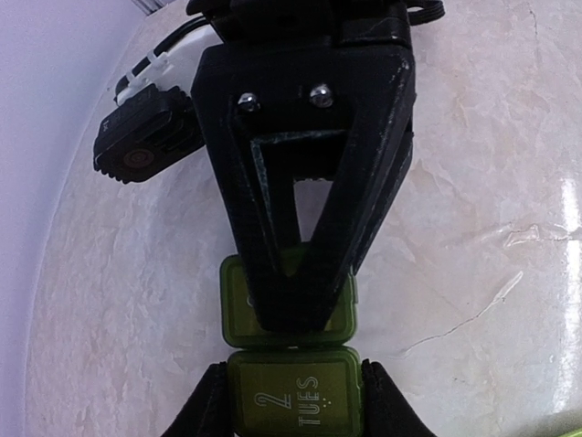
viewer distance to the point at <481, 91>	17.6 cm
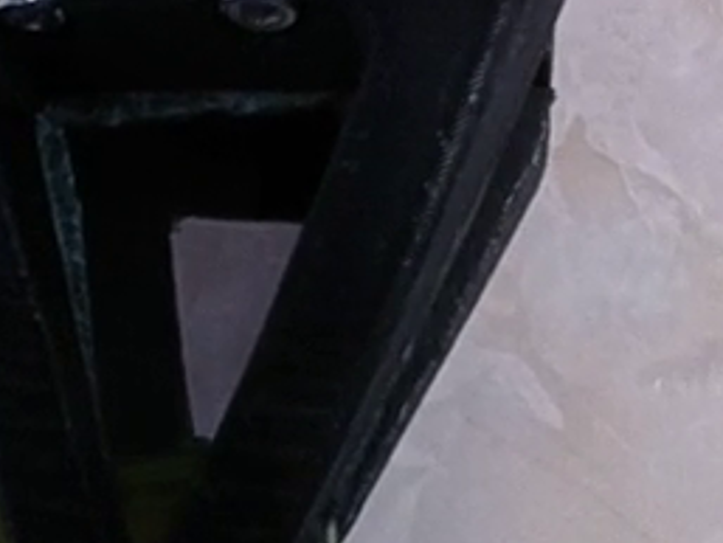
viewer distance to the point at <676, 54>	19.6 cm
